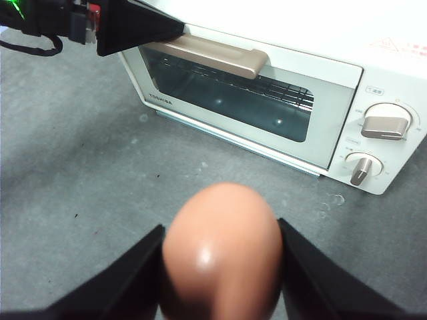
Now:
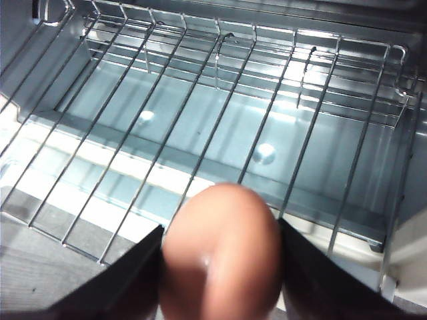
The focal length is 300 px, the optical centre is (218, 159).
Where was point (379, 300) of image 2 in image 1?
on the gripper
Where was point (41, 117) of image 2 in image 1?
[167, 95]
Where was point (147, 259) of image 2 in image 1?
on the gripper
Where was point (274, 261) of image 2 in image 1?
on the gripper
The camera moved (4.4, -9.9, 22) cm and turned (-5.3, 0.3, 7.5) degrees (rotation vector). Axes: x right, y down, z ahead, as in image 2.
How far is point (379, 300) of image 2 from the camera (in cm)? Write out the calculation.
Same point in image 1: it moves with the camera, so can't triangulate
Depth ≈ 6.9 cm
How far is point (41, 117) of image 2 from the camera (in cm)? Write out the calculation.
Same point in image 1: (167, 95)
Lens distortion: small
Without the rotation = (167, 95) rotated by (5.3, -0.3, -7.5) degrees = (154, 73)
Shift in x = 154 − 41 = 113 px
Pixels from centre = 154 − 218 = -64 px
Depth = (focal length × move right − pixels from centre × move ahead) / shift = (300 × 4.4 − (-64) × 22) / 113 = (1320 − (-1408)) / 113 = 2728 / 113 = 24.1 cm
